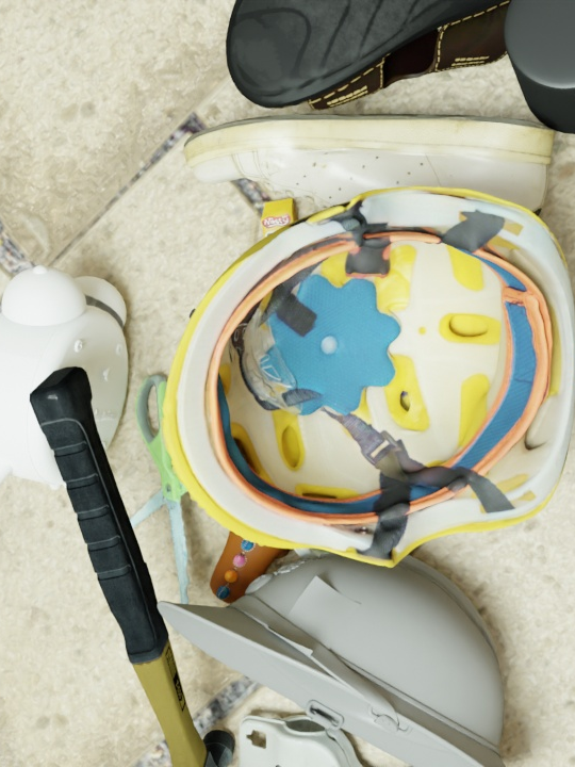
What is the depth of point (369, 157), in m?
0.61
